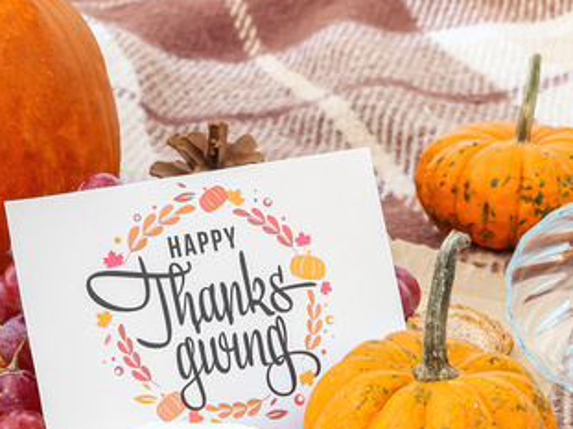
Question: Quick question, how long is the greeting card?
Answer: 17.9 centimeters

